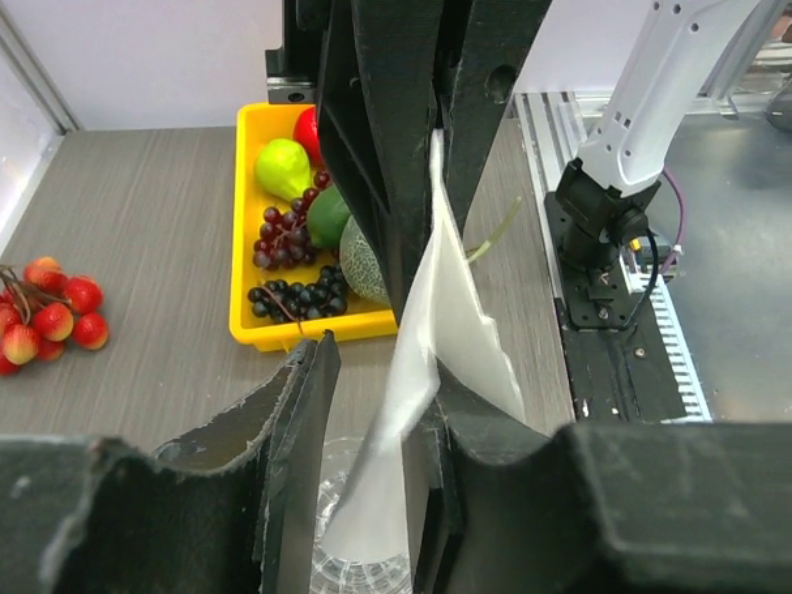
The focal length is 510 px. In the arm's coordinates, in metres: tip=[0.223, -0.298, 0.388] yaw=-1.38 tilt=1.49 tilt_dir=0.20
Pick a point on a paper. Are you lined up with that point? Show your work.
Paper: at (445, 325)
Spot straight below the gripper: (408, 548)
Error right in the image ≈ 0.022 m
Error up in the image ≈ -0.002 m
Image right, in the arm's axes = (cos(yaw), sin(yaw)) = (cos(-1.38), sin(-1.38)) = (0.190, -0.982)
Image up, in the arm's axes = (-sin(yaw), cos(yaw)) = (0.982, 0.190)
Move = error right × image right + error up × image up = 0.022 × (0.190, -0.982) + (-0.002) × (0.982, 0.190) = (0.002, -0.022) m
Target = tip + move = (0.223, -0.298) + (0.002, -0.022) = (0.225, -0.320) m
Distance to move = √(0.002² + (-0.022)²) = 0.022 m
Lined up (within 0.02 m)? 0.022 ≥ 0.02, so no
